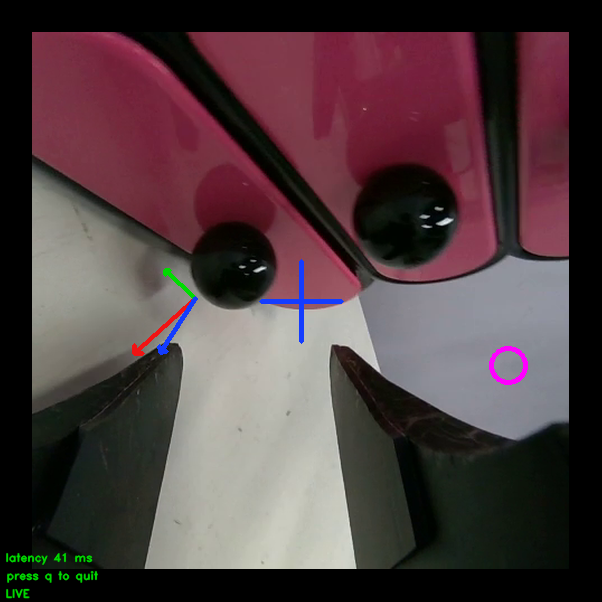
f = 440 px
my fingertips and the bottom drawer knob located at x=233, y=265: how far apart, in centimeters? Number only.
3.1
